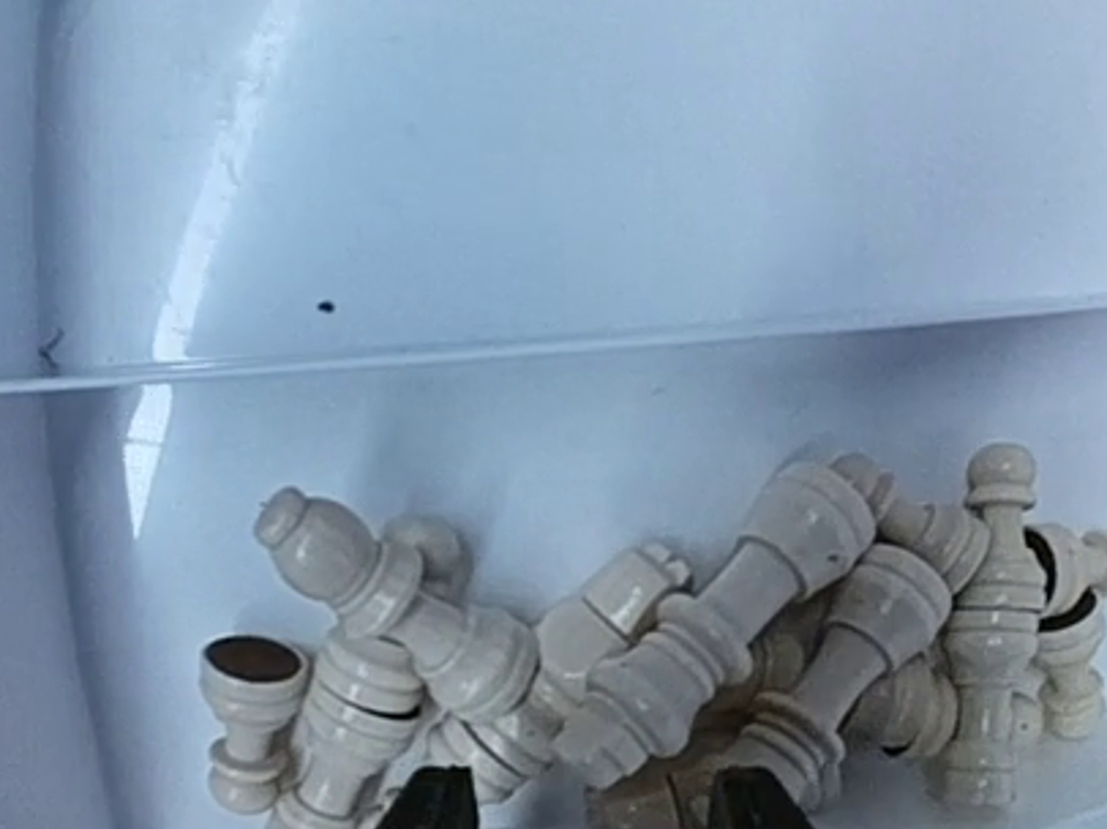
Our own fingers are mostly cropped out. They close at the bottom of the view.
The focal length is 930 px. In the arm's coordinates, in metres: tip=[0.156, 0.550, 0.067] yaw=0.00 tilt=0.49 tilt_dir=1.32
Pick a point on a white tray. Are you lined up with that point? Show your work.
White tray: at (718, 94)
Spot straight below the gripper: (574, 754)
Error right in the picture ~ 0.027 m
Error up in the picture ~ 0.093 m
Picture right, in the arm's axes = (cos(yaw), sin(yaw)) = (cos(0.00), sin(0.00)) = (1.000, 0.000)
Picture up, in the arm's axes = (-sin(yaw), cos(yaw)) = (0.000, 1.000)
Move = error right * picture right + error up * picture up = 0.027 * (1.000, 0.000) + 0.093 * (0.000, 1.000) = (0.027, 0.093) m
Target = tip + move = (0.156, 0.550) + (0.027, 0.093) = (0.183, 0.643) m
Length of the move = sqrt(0.027**2 + 0.093**2) = 0.097 m
Lined up (within 0.02 m)? 0.097 >= 0.02, so no
